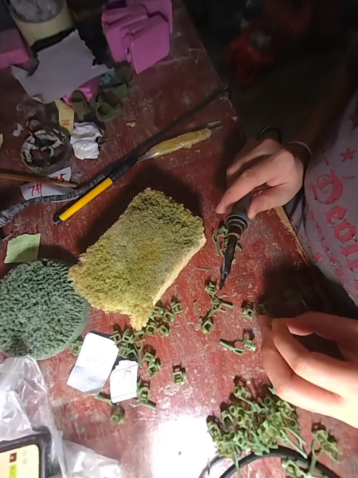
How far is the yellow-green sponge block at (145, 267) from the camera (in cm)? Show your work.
Opposite edges: (171, 197), (91, 307)
Actual size ≈ 15.4 cm
Size in pixels = sqrt((171 - 91)^2 + (307 - 197)^2) = 136 px
Focal length ≈ 210 px
Depth = focal length * actual size / size in pixels = 210 * 15.4 / 136 = 23.8 cm
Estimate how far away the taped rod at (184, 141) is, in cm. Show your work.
Opposite edges: (138, 158), (220, 126)
Actual size ≈ 12.6 cm
Size in pixels = sqrt((220 - 138)^2 + (158 - 126)^2) = 88 px
Depth = focal length * actual size / size in pixels = 210 * 12.6 / 88 = 30.1 cm
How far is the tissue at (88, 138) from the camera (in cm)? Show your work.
Opposite edges: (86, 122), (86, 159)
Actual size ≈ 5.2 cm
Size in pixels = 159 - 122 = 37 px
Depth = focal length * actual size / size in pixels = 210 * 5.2 / 37 = 29.5 cm
